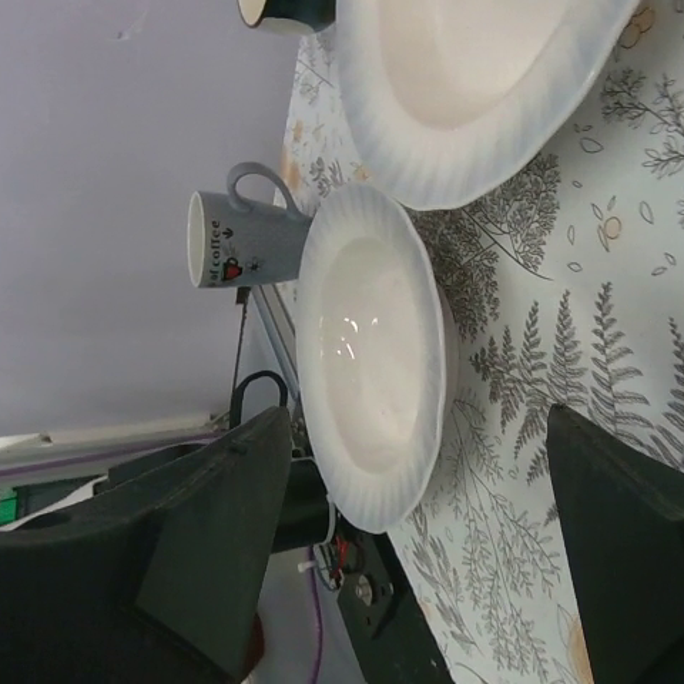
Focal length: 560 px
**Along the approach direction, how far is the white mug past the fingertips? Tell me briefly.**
224 mm in the pointing direction.

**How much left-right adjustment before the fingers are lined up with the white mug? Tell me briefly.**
Probably 132 mm left.

